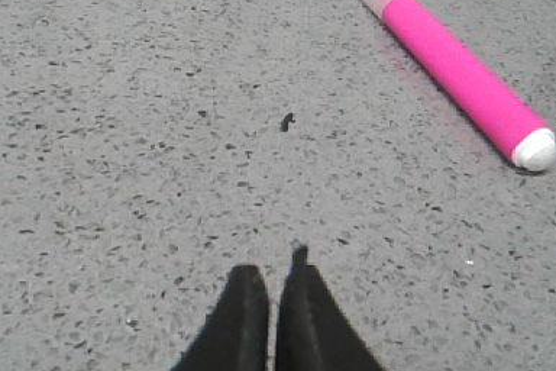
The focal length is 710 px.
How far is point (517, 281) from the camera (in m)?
0.190
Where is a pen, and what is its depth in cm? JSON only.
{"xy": [519, 134], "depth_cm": 22.6}
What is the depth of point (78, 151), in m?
0.206
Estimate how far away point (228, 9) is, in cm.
29.0
